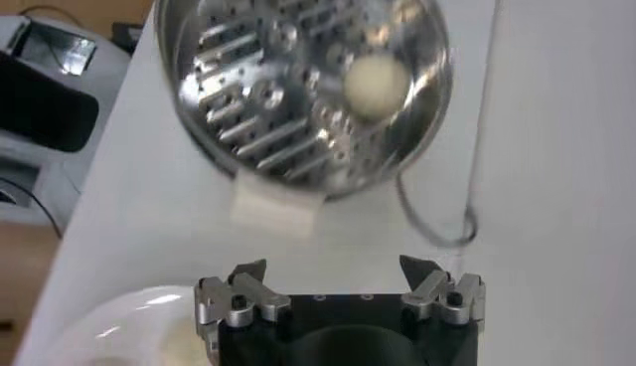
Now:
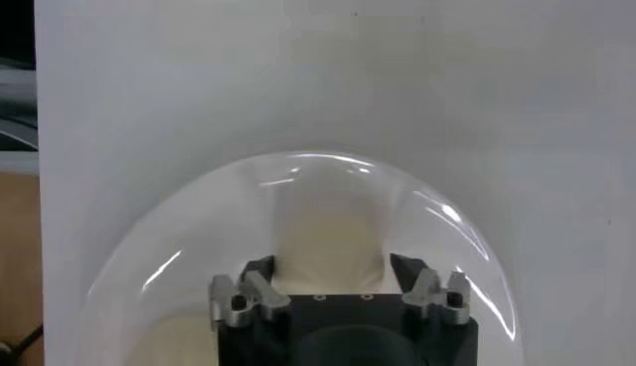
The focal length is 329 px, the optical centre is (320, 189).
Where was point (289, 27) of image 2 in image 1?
[207, 216]
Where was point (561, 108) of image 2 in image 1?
[340, 282]
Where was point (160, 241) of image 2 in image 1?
[106, 314]
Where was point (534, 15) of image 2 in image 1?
[333, 233]
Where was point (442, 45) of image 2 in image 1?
[283, 239]
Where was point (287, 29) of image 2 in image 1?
[206, 217]
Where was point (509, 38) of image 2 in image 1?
[318, 242]
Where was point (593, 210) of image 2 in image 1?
hidden
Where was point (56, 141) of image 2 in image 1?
[67, 249]
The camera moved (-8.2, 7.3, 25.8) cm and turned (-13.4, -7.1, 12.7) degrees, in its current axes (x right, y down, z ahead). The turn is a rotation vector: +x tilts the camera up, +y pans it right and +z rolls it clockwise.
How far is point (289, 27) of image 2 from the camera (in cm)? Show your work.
Match in image 1: (207, 216)
Lens distortion: small
With the camera's turn undone = (207, 216) rotated by (13.4, 7.1, -12.7) degrees = (251, 159)
Disparity in y = 159 - 27 = 132 px
Pixels from centre = 159 - 189 = -30 px
Depth = (focal length * move down - pixels from centre * move ahead) / disparity = (329 * 7.3 - (-30) * 25.8) / 132 = (2401.7 - (-774)) / 132 = 3175.7 / 132 = 24.1 cm
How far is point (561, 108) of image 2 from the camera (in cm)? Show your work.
Match in image 1: (340, 282)
Lens distortion: small
With the camera's turn undone = (340, 282) rotated by (13.4, 7.1, -12.7) degrees = (391, 193)
Disparity in x = 391 - 561 = -170 px
Pixels from centre = 391 - 320 = 71 px
Depth = (focal length * move right - pixels from centre * move ahead) / disparity = (329 * (-8.2) - 71 * 25.8) / (-170) = (-2697.8 - 1831.8) / (-170) = -4529.6 / (-170) = 26.6 cm
